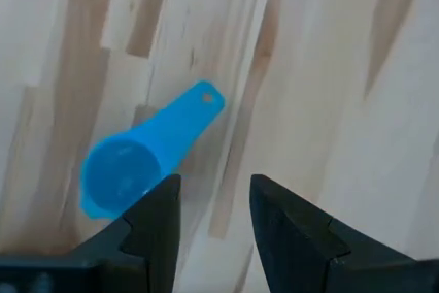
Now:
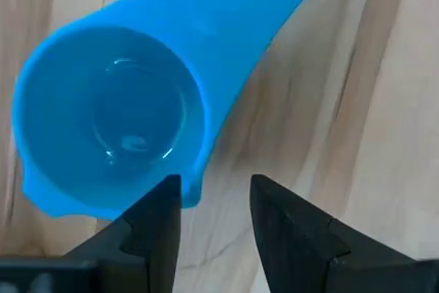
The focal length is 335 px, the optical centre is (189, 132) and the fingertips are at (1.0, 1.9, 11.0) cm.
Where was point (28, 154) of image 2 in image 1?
[88, 188]
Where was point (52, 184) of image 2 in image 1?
[94, 203]
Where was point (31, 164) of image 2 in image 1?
[89, 192]
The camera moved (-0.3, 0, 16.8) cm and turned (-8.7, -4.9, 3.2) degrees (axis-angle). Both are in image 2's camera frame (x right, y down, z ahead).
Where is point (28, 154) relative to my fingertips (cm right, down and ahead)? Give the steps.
In image 1: (88, 188)
Lens distortion: small
Without the rotation = (88, 188) rotated by (8.7, 4.9, -3.2) degrees = (122, 141)
Parallax in x = 122 - 28 = 94 px
Pixels from centre = 122 - 189 = -67 px
Depth = (focal length · move right - pixels from centre · move ahead) / parallax = (335 · (-0.3) - (-67) · 16.8) / 94 = (-100.5 - (-1125.6)) / 94 = 1025.1 / 94 = 10.9 cm
Right of the camera = (x - centre x) · depth / focal length = (28 - 189) · 10.9 / 335 = -5.2 cm
Down from the camera = (y - centre y) · depth / focal length = (154 - 132) · 10.9 / 335 = 0.7 cm
Offset = (right, down, depth) - fingertips = (-5.2, 0.7, 10.9) - (1.0, 1.9, 11.0) = (-6.2, -1.2, -0.1) cm
If I closed now, would that point be between the fingertips? no
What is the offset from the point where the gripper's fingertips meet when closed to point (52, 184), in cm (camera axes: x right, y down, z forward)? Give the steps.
In image 1: (94, 203)
Lens distortion: small
Without the rotation = (94, 203) rotated by (8.7, 4.9, -3.2) degrees = (128, 154)
Parallax in x = 128 - 52 = 76 px
Pixels from centre = 128 - 189 = -61 px
Depth = (focal length · move right - pixels from centre · move ahead) / parallax = (335 · (-0.3) - (-61) · 16.8) / 76 = (-100.5 - (-1024.8)) / 76 = 924.3 / 76 = 12.2 cm
Right of the camera = (x - centre x) · depth / focal length = (52 - 189) · 12.2 / 335 = -5.0 cm
Down from the camera = (y - centre y) · depth / focal length = (184 - 132) · 12.2 / 335 = 1.9 cm
Offset = (right, down, depth) - fingertips = (-5.0, 1.9, 12.2) - (1.0, 1.9, 11.0) = (-6.0, 0.0, 1.2) cm
If I closed now, would that point be between the fingertips? no
